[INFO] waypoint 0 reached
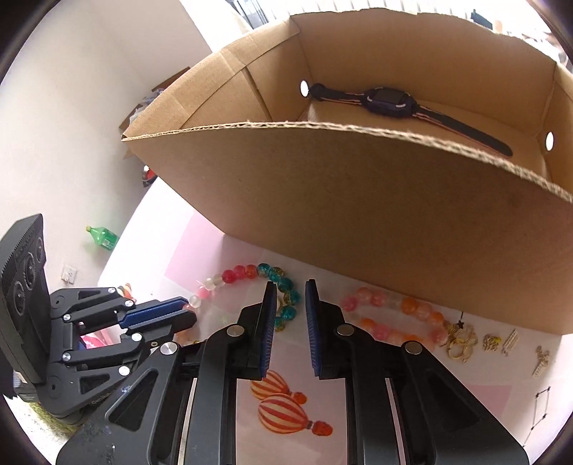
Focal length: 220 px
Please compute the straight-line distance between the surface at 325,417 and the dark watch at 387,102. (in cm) It's about 24.3 centimetres.
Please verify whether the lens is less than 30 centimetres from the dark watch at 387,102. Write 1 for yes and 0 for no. 1
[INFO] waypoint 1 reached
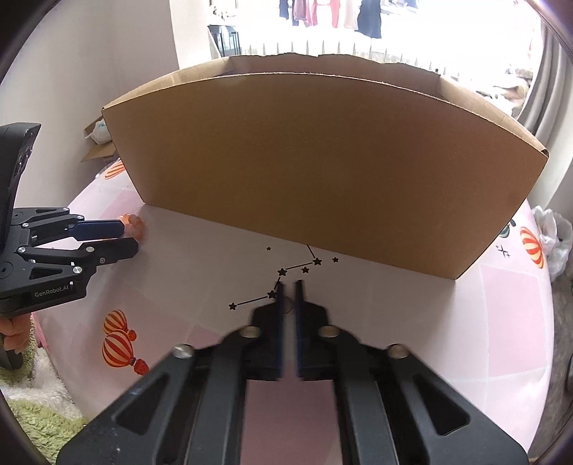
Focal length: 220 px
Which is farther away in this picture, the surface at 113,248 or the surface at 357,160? The surface at 113,248.
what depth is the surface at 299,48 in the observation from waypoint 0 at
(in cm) The surface at 299,48 in the observation from waypoint 0 sits about 17.3 centimetres away.
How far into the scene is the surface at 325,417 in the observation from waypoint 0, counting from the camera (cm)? Somewhere near 9.6 centimetres.
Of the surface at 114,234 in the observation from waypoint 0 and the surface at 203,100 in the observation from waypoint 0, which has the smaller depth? The surface at 203,100 in the observation from waypoint 0 is closer to the camera.
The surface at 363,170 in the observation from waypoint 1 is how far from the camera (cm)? 9.9 centimetres or so.
